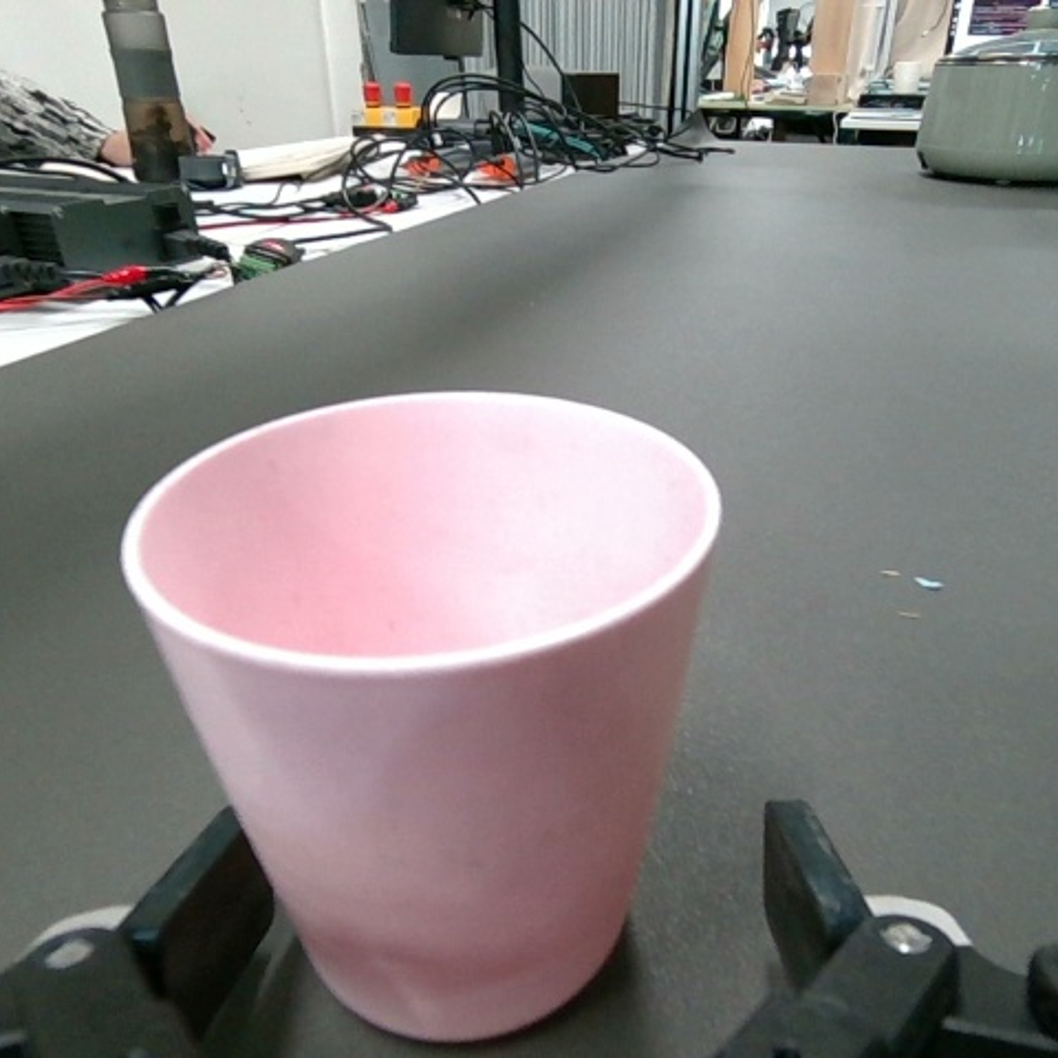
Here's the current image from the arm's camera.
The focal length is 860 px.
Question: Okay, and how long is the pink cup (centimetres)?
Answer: About 9.5 centimeters

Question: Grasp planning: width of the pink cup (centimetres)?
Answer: About 6.3 centimeters

